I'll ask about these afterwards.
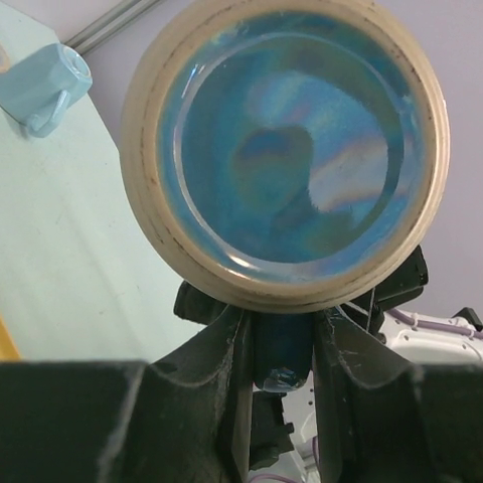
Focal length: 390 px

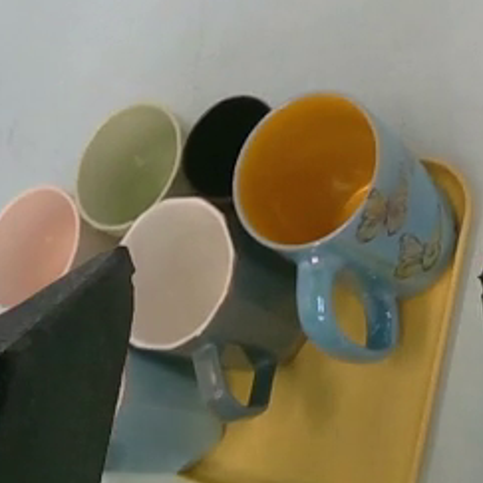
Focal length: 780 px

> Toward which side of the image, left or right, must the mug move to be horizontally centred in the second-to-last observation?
Right.
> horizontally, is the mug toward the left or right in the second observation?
Right.
